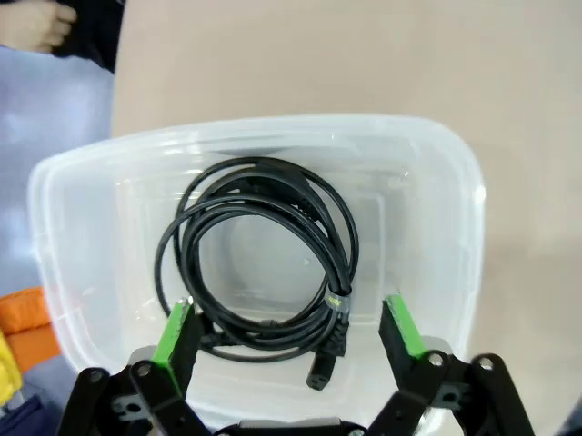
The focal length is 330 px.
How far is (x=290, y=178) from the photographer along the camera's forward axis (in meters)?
0.226

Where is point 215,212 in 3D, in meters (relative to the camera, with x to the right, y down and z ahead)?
(-0.056, -0.009, 0.239)

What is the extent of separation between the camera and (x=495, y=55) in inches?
8.56

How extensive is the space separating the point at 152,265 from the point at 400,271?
0.244m

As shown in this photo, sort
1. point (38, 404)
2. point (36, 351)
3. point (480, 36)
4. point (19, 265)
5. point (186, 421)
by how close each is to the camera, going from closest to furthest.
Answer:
point (186, 421) → point (480, 36) → point (36, 351) → point (19, 265) → point (38, 404)

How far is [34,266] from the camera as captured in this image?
5.588 feet

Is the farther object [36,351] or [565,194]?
[36,351]

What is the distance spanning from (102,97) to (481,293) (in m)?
1.655

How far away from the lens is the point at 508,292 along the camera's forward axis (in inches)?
10.06

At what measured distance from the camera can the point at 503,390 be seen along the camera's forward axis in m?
0.075

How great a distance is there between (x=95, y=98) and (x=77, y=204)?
1.448m

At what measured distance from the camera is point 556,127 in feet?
0.707

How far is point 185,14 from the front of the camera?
10.69 inches

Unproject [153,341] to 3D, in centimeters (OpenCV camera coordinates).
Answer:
(-15.3, 13.1, 32.9)

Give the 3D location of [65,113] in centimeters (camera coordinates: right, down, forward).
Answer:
(-119.6, -58.9, 140.0)

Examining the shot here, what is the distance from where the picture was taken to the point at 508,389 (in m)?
0.074

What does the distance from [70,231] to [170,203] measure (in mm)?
102

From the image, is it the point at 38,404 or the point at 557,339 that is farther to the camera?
the point at 38,404

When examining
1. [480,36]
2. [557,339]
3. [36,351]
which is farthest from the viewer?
[36,351]

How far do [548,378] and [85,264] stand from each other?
0.505m

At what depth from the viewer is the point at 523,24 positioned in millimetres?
202

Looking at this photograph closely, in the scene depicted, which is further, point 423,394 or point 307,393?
point 307,393

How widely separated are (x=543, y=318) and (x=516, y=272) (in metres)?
0.066
